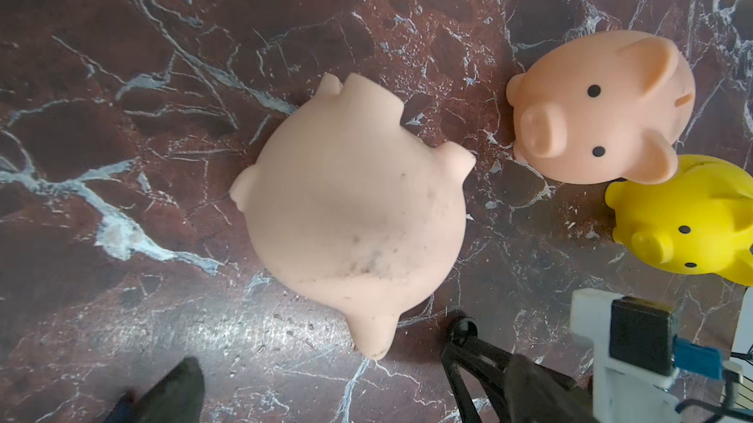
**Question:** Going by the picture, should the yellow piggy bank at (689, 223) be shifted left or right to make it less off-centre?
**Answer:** left

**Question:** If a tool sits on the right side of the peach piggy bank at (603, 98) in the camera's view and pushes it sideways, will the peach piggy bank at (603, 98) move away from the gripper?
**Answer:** no

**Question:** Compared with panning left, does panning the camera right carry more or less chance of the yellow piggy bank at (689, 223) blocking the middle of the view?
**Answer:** more

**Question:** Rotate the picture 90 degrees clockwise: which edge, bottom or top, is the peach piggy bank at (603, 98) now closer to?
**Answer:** bottom

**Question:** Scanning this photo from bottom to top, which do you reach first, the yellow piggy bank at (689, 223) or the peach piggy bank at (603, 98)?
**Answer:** the yellow piggy bank

